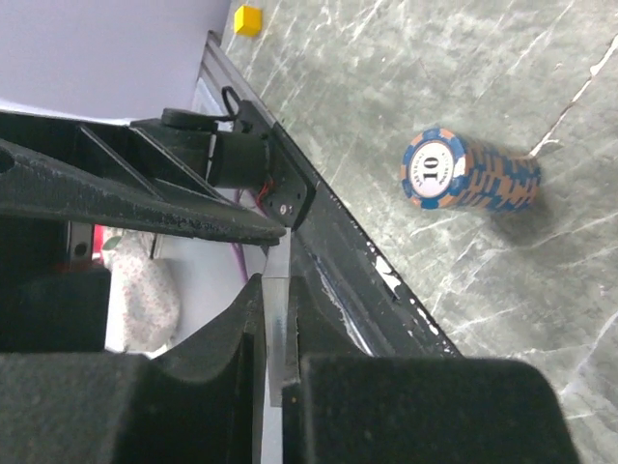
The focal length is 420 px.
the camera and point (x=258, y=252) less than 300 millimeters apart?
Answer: no
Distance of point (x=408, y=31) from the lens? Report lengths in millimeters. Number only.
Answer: 308
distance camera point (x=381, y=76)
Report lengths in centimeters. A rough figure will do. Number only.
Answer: 33
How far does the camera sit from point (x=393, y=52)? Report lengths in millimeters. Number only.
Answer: 322
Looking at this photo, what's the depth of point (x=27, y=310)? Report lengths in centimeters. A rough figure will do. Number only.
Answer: 15
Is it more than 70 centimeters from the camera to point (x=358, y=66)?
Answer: no
